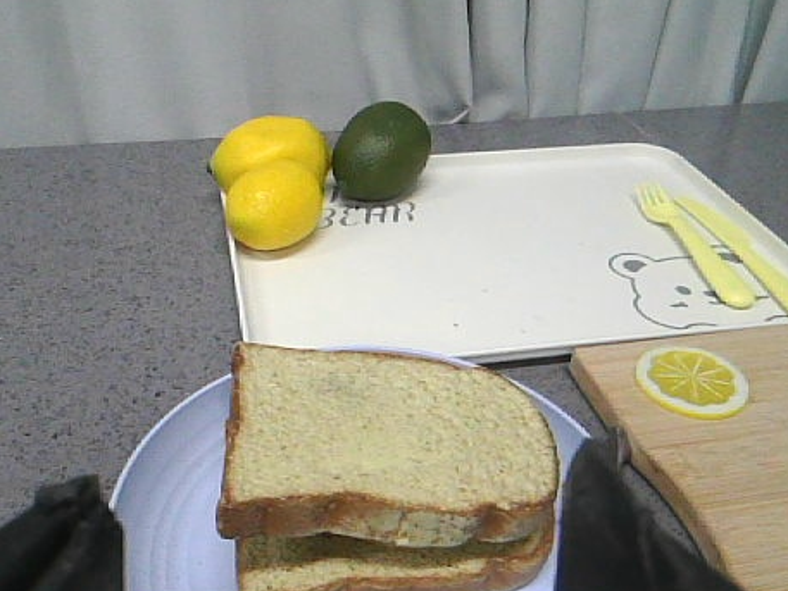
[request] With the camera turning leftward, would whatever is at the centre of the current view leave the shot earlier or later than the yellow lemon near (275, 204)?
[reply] earlier
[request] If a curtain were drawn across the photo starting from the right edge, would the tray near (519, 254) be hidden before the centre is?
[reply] yes
